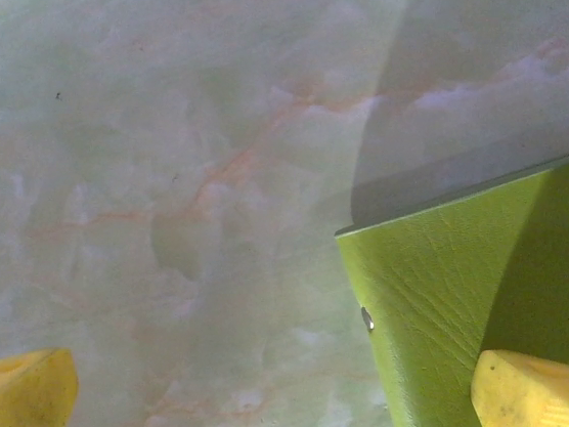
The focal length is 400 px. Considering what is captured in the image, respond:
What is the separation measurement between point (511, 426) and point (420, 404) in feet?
0.062

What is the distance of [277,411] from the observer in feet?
0.355

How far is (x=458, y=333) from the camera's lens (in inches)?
3.64

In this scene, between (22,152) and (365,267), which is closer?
(365,267)

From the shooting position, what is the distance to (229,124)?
0.372ft

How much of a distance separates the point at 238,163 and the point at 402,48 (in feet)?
0.181

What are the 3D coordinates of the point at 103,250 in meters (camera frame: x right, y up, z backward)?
(-0.052, -0.011, -0.113)

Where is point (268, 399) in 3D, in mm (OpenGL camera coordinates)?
(-4, -51, -108)

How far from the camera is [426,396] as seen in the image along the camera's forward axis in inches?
3.64

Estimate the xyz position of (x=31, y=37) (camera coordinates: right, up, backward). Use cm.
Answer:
(-7.6, 5.3, -11.8)

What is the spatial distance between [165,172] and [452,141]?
8.0 cm

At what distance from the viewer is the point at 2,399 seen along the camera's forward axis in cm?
6.7

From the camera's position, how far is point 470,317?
0.092 meters

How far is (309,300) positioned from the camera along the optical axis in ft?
0.359

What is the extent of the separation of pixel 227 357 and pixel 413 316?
0.051 metres

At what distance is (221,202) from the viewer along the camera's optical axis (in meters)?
0.112

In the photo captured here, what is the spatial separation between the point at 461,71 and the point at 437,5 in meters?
0.020

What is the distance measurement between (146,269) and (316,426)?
63mm

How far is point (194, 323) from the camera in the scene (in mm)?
111
